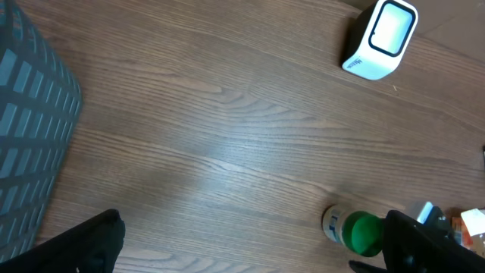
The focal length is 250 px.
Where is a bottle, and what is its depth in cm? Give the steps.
Position in the image: (352, 227)
Endpoints: (345, 245), (363, 211)
Apparent span = √((363 - 345)² + (245 - 211)²) = 38 px
True span ≈ 6.0 cm
Depth = focal length × true span / apparent span = 250 × 6.0 / 38 = 39.5 cm
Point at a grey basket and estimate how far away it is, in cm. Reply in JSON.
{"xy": [41, 101], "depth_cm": 23.6}
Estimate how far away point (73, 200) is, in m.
0.361
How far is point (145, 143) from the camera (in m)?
0.392
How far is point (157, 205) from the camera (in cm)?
38.8
